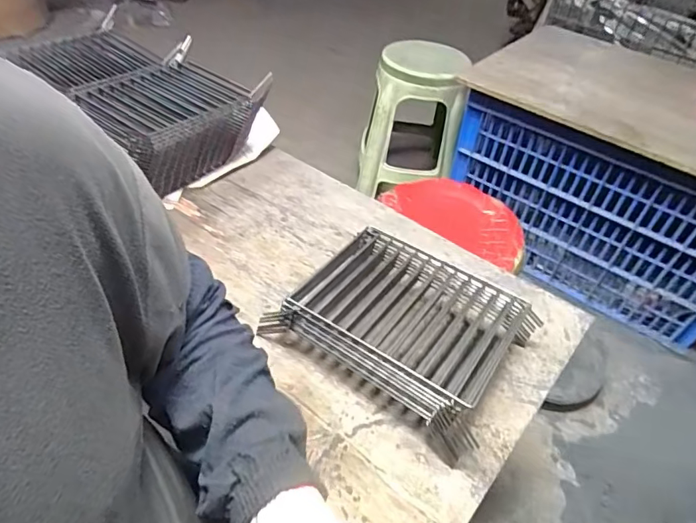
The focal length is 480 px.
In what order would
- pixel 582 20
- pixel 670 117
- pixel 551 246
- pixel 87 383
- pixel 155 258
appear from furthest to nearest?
1. pixel 582 20
2. pixel 551 246
3. pixel 670 117
4. pixel 155 258
5. pixel 87 383

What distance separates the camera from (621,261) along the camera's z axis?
1.325 m

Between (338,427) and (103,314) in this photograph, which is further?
(338,427)

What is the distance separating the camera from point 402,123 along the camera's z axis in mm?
1909

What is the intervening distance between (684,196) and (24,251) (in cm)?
131.7

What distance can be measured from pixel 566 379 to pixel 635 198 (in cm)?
48.4

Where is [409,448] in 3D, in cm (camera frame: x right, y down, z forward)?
(6.8, 20.9, 53.2)

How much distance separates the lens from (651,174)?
3.735 ft

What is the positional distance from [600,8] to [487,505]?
2054 mm

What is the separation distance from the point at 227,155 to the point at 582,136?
857mm

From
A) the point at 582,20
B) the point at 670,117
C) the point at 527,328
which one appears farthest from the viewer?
the point at 582,20

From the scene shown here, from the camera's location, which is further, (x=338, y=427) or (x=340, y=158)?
(x=340, y=158)

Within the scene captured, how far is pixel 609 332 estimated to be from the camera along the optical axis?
1367mm

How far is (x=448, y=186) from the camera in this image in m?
1.130

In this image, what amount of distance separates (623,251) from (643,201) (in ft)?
0.523

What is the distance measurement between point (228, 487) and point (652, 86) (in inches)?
61.74

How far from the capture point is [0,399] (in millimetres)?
200

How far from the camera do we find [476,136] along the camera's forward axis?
1404mm

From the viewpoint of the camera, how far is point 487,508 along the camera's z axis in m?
0.981

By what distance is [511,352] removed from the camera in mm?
641

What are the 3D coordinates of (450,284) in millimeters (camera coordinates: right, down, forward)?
(138, 31, 653)

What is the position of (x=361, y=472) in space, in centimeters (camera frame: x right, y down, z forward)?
(1.5, 22.5, 50.7)

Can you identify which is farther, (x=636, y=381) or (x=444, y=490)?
(x=636, y=381)
